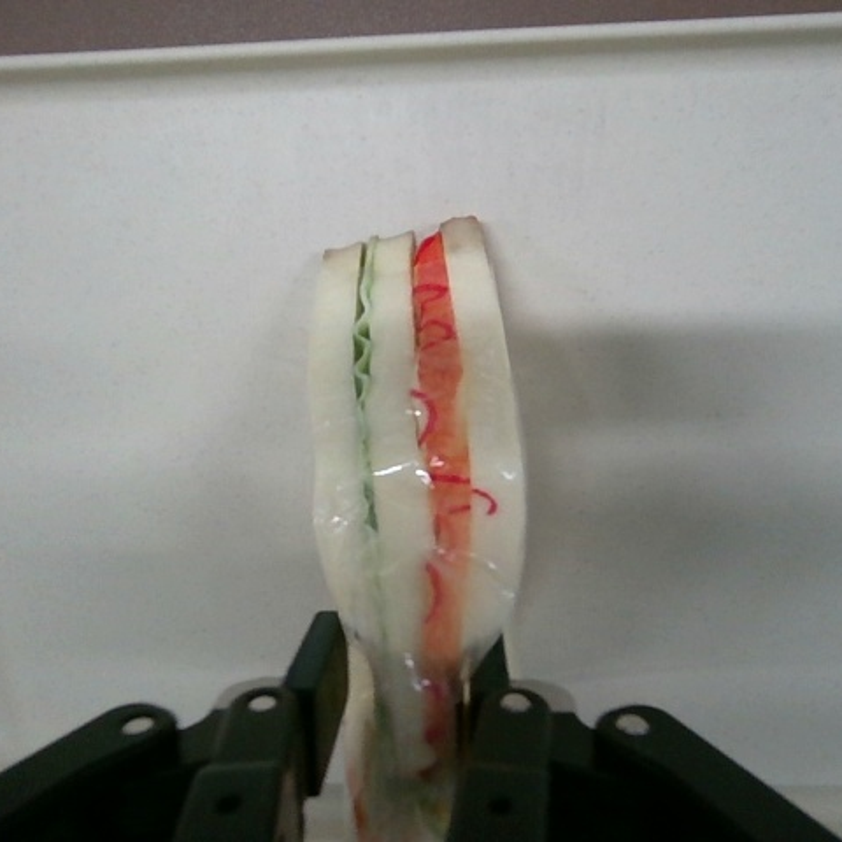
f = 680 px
How far must the arm move sideways so the gripper is aligned with the sandwich?
Right: 3 mm
